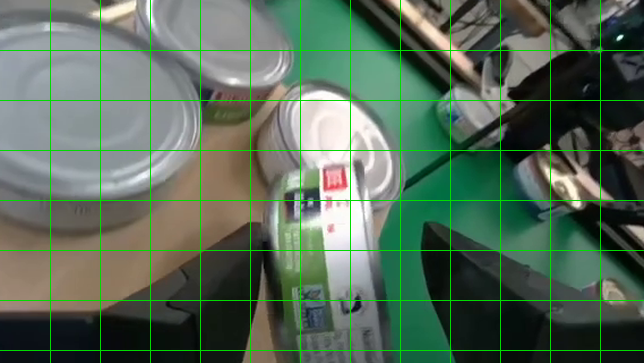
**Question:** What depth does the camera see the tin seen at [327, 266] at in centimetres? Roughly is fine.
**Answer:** 9

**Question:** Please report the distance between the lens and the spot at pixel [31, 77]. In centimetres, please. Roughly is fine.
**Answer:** 12

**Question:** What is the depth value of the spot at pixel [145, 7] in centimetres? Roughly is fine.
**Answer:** 17

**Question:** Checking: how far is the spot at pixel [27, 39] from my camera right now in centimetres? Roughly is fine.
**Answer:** 13

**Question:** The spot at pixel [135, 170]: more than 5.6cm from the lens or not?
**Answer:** yes

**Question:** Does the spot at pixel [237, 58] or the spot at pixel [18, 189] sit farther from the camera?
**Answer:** spot at pixel [237, 58]

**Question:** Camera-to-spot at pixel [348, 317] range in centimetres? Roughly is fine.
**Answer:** 9

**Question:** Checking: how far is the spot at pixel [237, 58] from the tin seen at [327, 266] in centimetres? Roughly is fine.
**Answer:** 14

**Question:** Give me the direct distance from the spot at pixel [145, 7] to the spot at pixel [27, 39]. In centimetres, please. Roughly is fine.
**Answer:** 6

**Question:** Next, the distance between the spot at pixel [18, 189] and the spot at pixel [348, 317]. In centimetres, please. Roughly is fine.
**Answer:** 11

